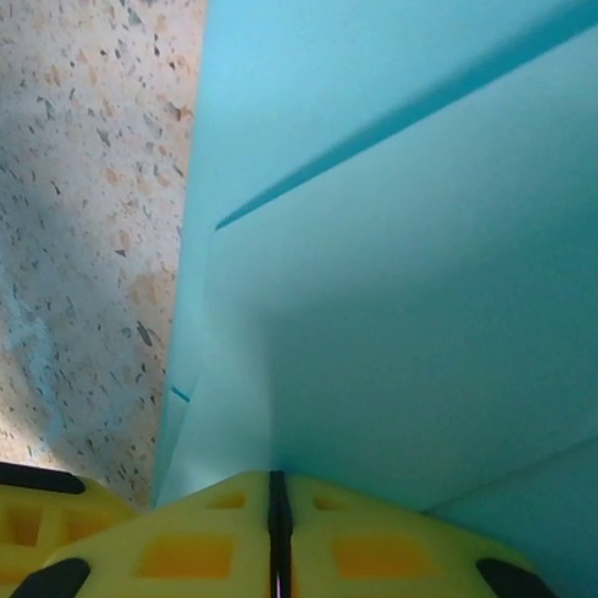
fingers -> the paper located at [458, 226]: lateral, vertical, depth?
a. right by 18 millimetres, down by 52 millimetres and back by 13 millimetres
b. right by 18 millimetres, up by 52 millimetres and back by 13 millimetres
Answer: b
